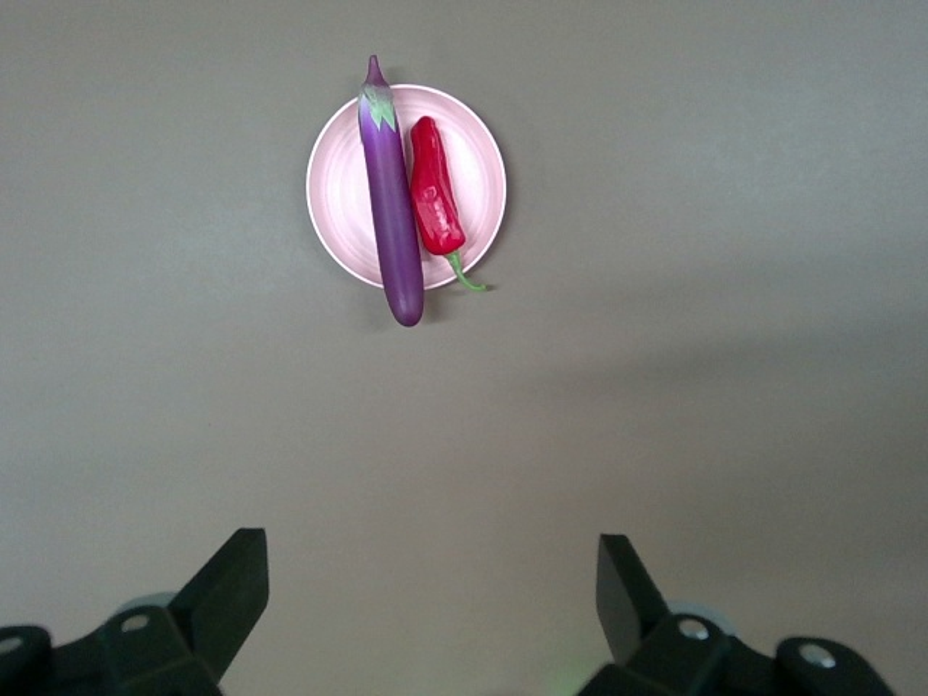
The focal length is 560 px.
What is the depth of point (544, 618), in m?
0.660
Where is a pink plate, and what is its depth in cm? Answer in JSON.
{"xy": [337, 177], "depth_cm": 56.8}
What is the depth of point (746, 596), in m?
0.651
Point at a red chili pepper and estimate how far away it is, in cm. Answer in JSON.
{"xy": [432, 196], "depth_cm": 53.2}
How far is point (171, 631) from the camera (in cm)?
10.5
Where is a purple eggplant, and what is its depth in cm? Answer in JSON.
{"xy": [392, 202], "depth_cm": 52.0}
